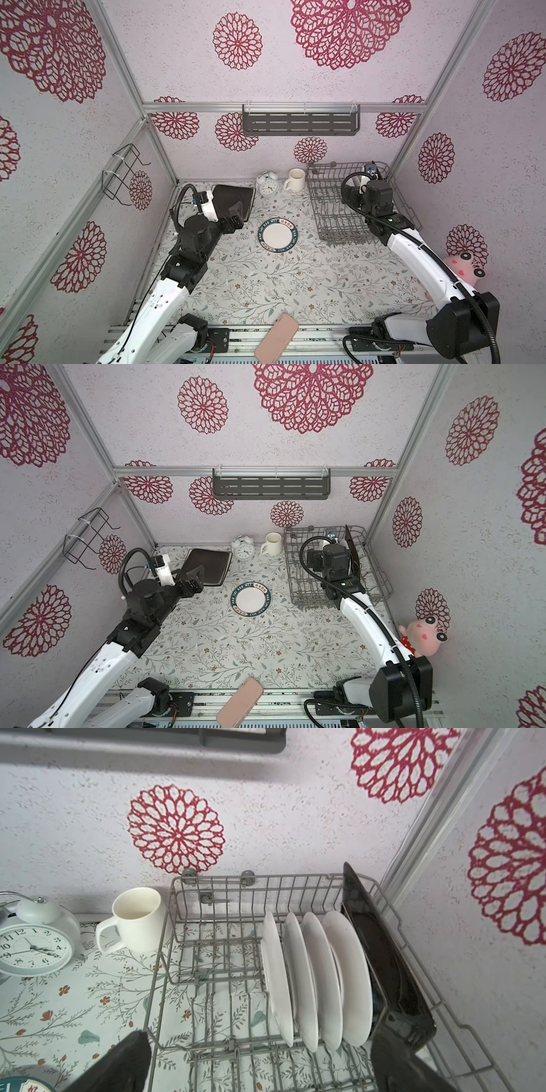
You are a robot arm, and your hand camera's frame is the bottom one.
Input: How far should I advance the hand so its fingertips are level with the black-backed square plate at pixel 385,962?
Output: 145 millimeters
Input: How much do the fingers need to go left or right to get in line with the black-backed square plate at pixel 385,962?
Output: right: 133 millimeters
